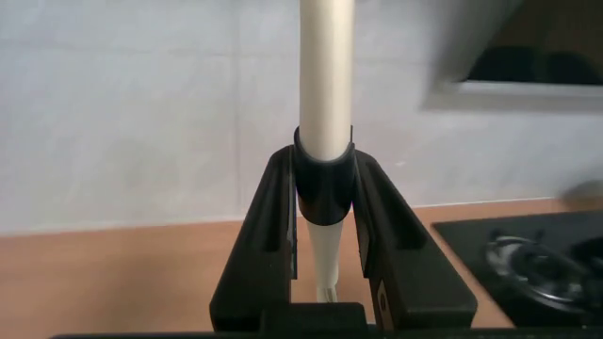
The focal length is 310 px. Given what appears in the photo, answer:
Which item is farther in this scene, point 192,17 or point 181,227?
point 181,227

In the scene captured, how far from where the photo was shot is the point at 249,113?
642 mm

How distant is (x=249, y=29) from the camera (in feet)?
1.817

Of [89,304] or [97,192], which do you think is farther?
[97,192]

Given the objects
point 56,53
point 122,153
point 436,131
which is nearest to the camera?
point 56,53

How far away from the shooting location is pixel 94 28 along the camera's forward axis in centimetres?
50.3

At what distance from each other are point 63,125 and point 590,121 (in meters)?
1.340

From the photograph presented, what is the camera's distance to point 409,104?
71.5cm

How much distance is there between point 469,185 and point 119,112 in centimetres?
94.9

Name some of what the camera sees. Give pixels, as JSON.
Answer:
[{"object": "handle", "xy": [328, 65]}]

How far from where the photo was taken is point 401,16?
0.597 metres

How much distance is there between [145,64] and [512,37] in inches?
25.09

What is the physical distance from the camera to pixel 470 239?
0.754 m

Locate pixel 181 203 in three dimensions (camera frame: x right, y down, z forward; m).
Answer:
(-0.281, 0.076, 0.735)

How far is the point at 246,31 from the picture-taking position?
0.555 metres

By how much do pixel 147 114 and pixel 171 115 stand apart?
44mm

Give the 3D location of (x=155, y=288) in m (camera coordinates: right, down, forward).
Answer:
(-0.259, 0.213, 0.553)

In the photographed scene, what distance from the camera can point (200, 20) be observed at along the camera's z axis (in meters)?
0.529
